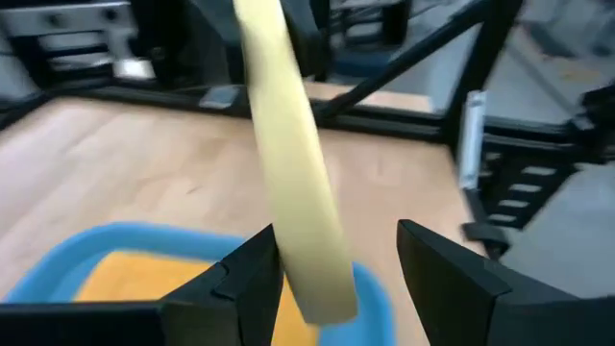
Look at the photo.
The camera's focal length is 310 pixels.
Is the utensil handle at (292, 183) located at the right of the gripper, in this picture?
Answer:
no
